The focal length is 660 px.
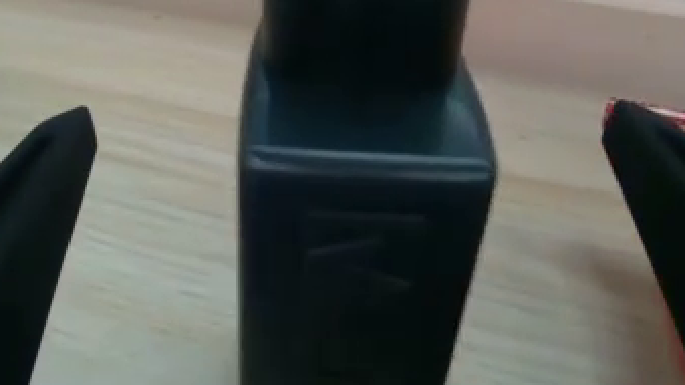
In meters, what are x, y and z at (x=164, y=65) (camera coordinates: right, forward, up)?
(-0.087, 0.315, 0.062)

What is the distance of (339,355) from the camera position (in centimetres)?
9.6

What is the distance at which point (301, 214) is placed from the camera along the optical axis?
0.082 meters

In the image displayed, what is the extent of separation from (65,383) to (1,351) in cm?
9.8

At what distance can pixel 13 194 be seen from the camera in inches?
3.60

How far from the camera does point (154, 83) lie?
11.78 inches

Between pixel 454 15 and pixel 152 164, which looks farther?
pixel 152 164

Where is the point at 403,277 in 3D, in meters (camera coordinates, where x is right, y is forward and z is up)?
(0.008, 0.087, -0.011)

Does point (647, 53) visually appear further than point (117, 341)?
Yes

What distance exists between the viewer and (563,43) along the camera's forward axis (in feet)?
1.187

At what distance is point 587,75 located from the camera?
1.091ft

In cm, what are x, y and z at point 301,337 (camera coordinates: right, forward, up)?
(-0.6, 9.4, -2.0)

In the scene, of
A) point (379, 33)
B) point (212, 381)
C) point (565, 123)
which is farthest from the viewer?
point (565, 123)

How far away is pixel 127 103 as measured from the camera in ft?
0.933

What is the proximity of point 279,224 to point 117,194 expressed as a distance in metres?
0.167

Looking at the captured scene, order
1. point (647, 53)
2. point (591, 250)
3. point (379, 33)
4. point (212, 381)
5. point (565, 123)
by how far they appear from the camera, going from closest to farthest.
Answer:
1. point (379, 33)
2. point (212, 381)
3. point (591, 250)
4. point (565, 123)
5. point (647, 53)

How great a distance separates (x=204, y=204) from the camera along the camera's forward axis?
23.2cm

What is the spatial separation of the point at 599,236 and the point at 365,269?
171mm

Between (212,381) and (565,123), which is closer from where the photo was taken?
(212,381)

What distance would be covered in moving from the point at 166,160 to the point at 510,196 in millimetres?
131

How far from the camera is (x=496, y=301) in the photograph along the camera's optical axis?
20.6 cm

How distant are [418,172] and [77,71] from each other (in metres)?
0.271

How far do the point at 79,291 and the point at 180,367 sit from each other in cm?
4.3
